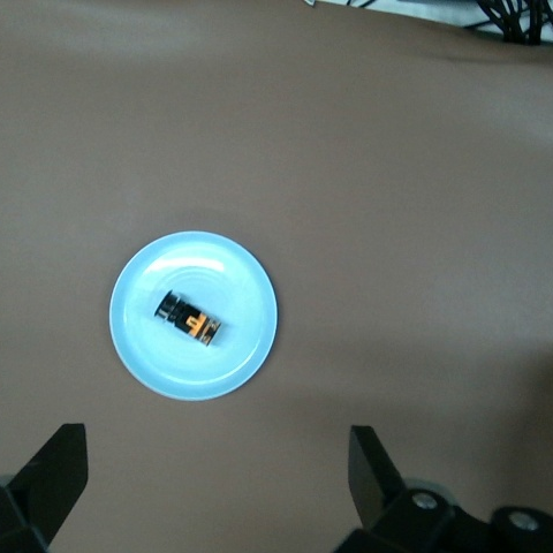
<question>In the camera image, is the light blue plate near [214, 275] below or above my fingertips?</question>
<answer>above</answer>
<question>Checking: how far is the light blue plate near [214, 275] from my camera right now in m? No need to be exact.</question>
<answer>0.50 meters</answer>
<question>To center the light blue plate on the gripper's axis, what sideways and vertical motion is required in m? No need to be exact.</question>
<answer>left: 0.02 meters / up: 0.04 meters</answer>
